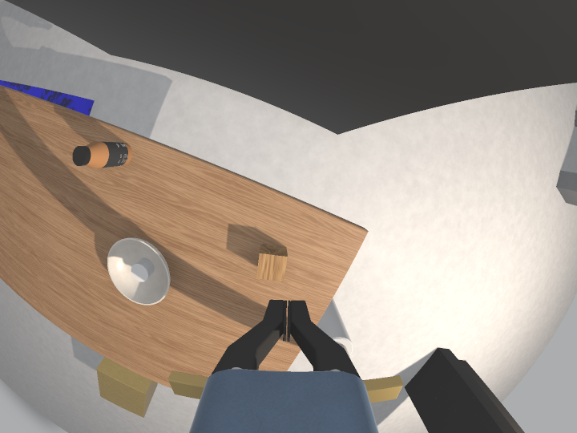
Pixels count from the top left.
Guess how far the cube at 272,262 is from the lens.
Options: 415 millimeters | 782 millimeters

415 millimeters

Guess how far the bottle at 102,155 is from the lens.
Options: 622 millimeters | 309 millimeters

309 millimeters

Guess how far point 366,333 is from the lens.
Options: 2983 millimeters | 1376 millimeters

1376 millimeters

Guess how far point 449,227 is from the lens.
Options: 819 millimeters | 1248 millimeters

1248 millimeters

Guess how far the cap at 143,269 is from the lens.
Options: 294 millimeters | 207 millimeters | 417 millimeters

417 millimeters

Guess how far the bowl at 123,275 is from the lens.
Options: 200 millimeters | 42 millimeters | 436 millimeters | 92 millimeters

436 millimeters

